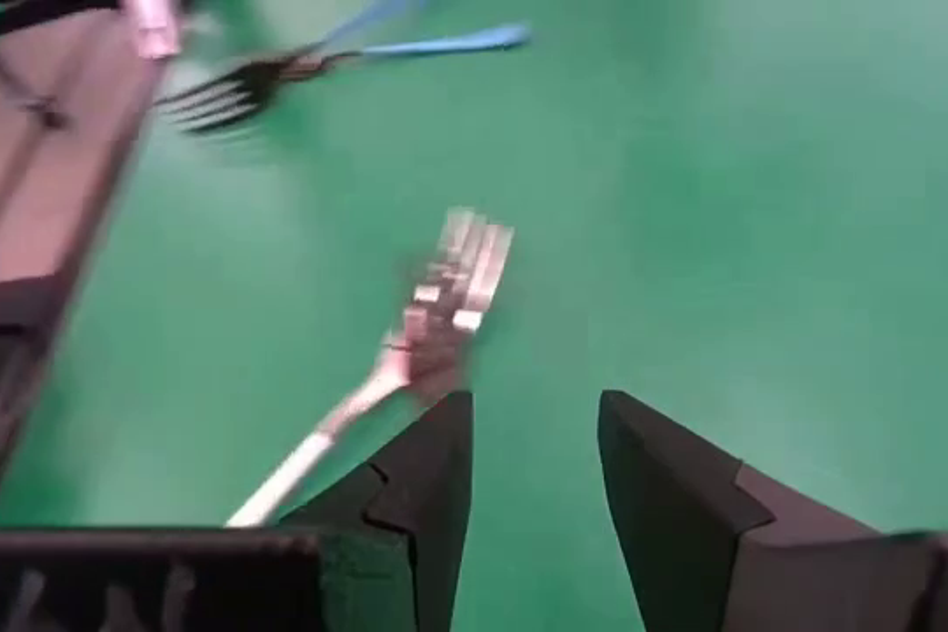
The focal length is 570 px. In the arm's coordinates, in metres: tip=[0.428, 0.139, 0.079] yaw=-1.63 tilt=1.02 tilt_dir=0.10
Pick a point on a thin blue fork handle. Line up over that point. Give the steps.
Thin blue fork handle: at (504, 35)
Going straight down, the gripper lands at: (580, 527)
Gap right in the image ≈ -0.014 m
Gap up in the image ≈ 0.254 m
Image right, in the arm's axes = (cos(yaw), sin(yaw)) = (cos(-1.63), sin(-1.63)) = (-0.059, -0.998)
Image up, in the arm's axes = (-sin(yaw), cos(yaw)) = (0.998, -0.059)
Move = gap right × image right + gap up × image up = -0.014 × (-0.059, -0.998) + 0.254 × (0.998, -0.059) = (0.254, -0.001) m
Target = tip + move = (0.428, 0.139) + (0.254, -0.001) = (0.682, 0.138) m
Length of the move = √(0.254² + (-0.001)²) = 0.254 m
Lined up to begin with (within 0.02 m)? 0.254 ≥ 0.02, so no
